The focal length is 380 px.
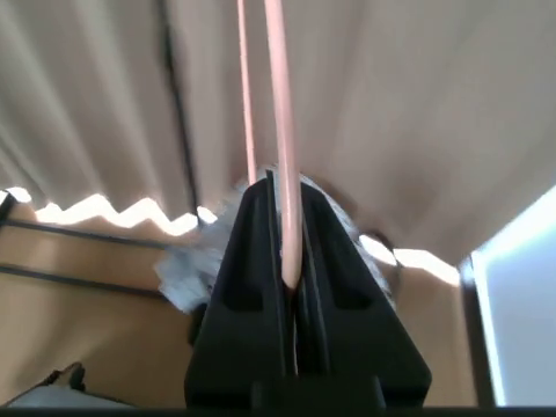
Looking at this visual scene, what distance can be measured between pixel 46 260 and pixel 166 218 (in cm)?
37.2

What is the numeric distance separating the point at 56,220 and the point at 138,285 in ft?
1.172

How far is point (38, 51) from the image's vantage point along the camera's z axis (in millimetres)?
692

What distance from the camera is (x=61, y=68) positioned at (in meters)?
0.715

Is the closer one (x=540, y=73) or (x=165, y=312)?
(x=540, y=73)

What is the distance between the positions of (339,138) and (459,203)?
0.427m

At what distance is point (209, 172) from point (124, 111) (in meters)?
0.264

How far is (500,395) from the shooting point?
0.962m

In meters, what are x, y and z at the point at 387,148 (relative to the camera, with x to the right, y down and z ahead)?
(0.267, -0.146, 0.935)

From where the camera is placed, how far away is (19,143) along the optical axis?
894mm

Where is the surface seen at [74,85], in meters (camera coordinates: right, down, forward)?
(-0.419, -0.255, 0.746)

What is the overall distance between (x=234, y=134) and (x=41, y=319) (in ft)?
2.451

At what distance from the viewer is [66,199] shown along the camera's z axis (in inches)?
44.05

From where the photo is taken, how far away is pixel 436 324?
116.6 centimetres

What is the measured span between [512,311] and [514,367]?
13.6 centimetres

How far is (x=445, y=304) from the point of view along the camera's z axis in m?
1.201

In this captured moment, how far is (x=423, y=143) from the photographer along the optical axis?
913 mm

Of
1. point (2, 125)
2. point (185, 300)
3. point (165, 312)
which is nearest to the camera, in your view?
point (185, 300)

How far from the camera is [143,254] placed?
111.8cm

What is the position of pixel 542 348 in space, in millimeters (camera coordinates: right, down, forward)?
(595, 314, 871)

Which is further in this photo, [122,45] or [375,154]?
[375,154]

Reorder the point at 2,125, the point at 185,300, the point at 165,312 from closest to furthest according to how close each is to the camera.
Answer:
the point at 185,300
the point at 2,125
the point at 165,312

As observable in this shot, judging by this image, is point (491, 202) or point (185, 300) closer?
point (185, 300)
